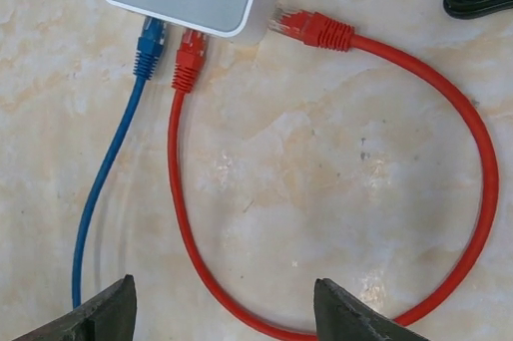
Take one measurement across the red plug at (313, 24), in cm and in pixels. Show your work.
True size ≈ 1.5 cm
Endpoints: (308, 45), (317, 13)
Apparent size = sqrt((317 - 308)^2 + (45 - 13)^2) = 33 px
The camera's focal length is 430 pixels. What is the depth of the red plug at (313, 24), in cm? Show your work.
Distance = focal length * true size / apparent size = 430 * 1.5 / 33 = 19.5 cm
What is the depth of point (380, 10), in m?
0.201
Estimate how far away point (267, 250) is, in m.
0.246
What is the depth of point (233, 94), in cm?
24.4
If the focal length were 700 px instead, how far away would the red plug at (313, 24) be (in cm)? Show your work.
Distance = focal length * true size / apparent size = 700 * 1.5 / 33 = 31.8 cm
